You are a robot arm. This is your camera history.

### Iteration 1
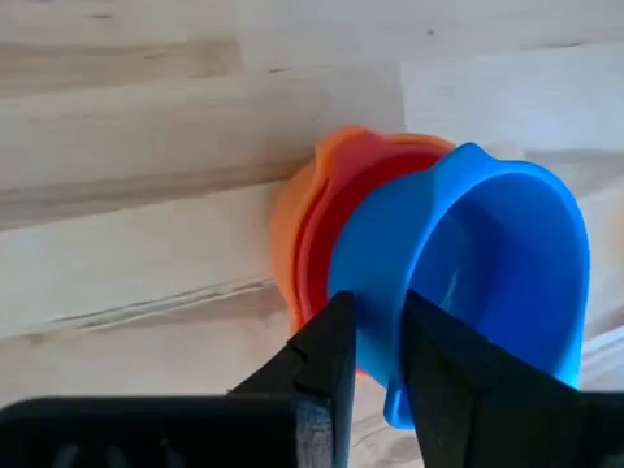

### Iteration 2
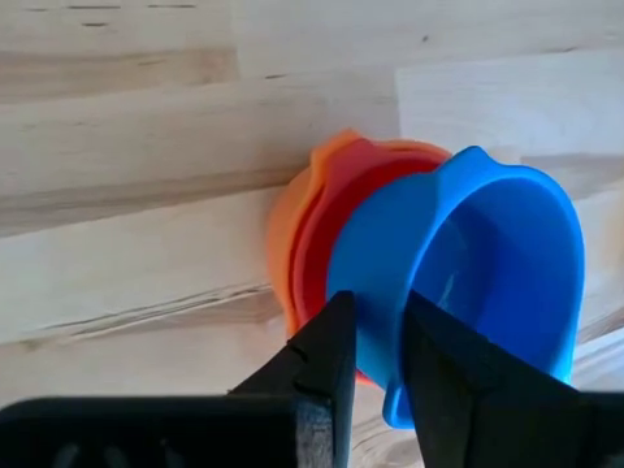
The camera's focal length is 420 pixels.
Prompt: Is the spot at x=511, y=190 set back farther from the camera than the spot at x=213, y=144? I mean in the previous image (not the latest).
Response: no

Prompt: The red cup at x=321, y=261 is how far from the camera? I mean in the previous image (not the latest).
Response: about 4.9 in

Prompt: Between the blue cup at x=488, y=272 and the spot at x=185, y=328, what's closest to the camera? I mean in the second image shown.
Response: the blue cup at x=488, y=272

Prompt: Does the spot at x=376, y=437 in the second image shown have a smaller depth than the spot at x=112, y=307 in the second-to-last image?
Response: no

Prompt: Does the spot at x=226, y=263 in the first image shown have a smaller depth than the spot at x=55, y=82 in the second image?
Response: no

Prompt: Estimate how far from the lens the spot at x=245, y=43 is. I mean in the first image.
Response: about 6.5 in

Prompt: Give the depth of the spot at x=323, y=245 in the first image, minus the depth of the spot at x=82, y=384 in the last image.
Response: -1.8 in

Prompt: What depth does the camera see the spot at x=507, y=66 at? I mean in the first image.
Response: about 8.0 in

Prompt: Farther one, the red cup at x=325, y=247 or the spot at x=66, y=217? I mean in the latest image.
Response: the spot at x=66, y=217

